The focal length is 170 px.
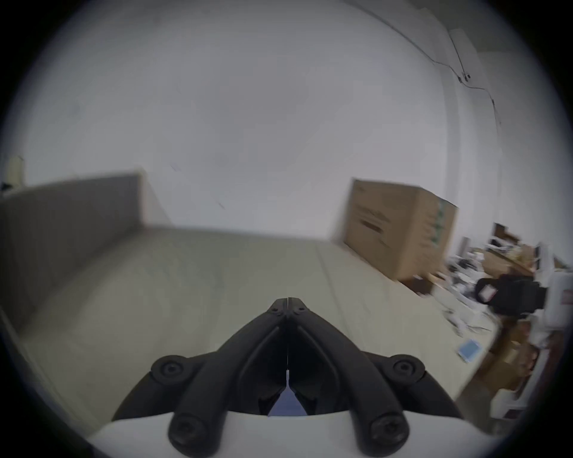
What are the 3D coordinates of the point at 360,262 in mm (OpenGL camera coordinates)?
(443, -196, -951)

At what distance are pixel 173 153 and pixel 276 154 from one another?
69.0cm

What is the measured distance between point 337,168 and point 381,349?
44.20 inches

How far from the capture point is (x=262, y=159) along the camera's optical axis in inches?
40.48

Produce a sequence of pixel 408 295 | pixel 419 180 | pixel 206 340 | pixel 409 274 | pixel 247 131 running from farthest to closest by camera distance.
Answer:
pixel 419 180, pixel 247 131, pixel 409 274, pixel 408 295, pixel 206 340

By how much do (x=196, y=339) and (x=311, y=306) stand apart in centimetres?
35.8

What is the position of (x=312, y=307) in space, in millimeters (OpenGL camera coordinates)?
(84, -252, -507)

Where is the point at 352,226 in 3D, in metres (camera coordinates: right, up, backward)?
(0.490, 0.024, -1.198)

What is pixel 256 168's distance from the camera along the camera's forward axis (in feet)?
3.41

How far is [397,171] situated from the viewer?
1236mm

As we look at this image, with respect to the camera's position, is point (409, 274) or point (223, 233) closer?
point (409, 274)

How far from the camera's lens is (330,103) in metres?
0.98

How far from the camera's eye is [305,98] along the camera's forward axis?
945 mm

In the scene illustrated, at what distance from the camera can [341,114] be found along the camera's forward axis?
1023mm

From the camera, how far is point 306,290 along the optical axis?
600 mm

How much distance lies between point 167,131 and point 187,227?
68.1 centimetres

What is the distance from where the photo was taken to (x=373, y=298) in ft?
1.93

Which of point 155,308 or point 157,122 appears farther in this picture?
point 157,122

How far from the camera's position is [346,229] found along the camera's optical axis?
128.8 centimetres

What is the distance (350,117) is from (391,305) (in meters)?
1.25

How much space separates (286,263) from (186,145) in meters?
0.96

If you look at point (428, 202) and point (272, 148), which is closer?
point (428, 202)

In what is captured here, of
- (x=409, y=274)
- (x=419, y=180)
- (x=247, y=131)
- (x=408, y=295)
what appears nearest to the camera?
(x=408, y=295)
